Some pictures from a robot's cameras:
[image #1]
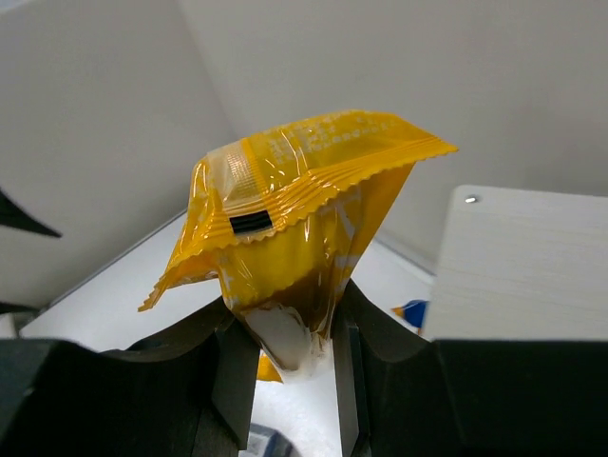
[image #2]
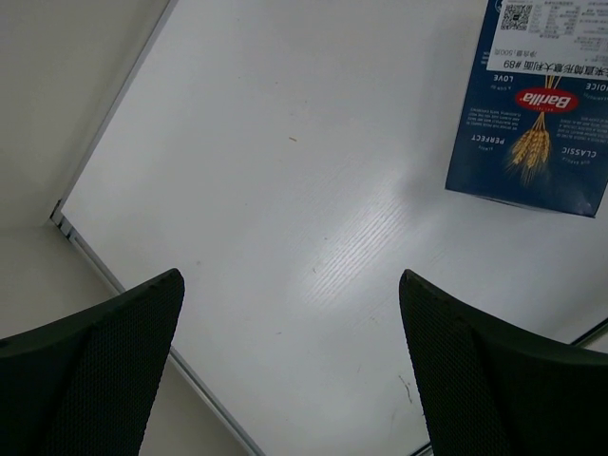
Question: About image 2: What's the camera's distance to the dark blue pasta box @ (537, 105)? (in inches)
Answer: 13.6

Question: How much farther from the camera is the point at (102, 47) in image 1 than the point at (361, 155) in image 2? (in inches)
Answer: 11.7

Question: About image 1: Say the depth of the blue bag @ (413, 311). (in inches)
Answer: 20.2

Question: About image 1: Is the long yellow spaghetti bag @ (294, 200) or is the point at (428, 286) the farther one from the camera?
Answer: point at (428, 286)

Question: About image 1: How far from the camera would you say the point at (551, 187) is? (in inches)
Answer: 16.9

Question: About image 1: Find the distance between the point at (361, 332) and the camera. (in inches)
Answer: 3.2

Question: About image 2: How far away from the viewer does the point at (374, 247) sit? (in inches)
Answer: 19.5

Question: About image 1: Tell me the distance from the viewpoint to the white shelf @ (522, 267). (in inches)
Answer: 12.3

